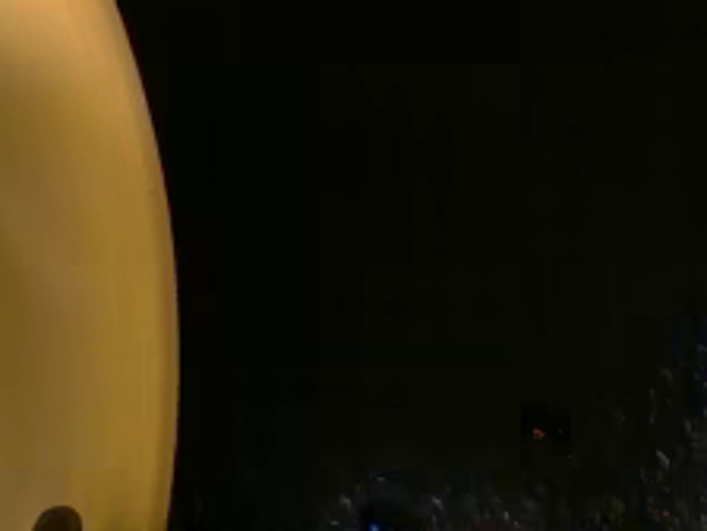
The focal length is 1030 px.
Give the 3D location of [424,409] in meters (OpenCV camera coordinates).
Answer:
(0.006, 0.014, 0.108)

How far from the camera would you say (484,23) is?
4.12 inches

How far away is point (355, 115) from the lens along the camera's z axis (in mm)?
103

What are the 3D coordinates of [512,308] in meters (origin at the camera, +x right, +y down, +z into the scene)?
(0.015, 0.004, 0.109)

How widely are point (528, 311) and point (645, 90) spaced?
0.024 meters

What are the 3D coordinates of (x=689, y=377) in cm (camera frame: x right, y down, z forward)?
(3.2, 1.1, 11.3)

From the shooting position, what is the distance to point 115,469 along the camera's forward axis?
0.316 ft

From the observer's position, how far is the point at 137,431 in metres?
0.097

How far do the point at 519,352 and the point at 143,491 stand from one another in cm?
4.0

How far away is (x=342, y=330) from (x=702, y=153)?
0.039 meters

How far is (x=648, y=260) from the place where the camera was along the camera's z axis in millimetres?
111

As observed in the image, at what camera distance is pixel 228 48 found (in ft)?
0.325

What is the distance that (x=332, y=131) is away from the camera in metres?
0.102

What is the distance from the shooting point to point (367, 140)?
4.07 inches

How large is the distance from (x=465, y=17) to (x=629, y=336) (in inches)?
1.41

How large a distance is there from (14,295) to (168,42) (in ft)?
0.094

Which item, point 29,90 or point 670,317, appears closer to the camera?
point 29,90

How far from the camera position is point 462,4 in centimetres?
10.4
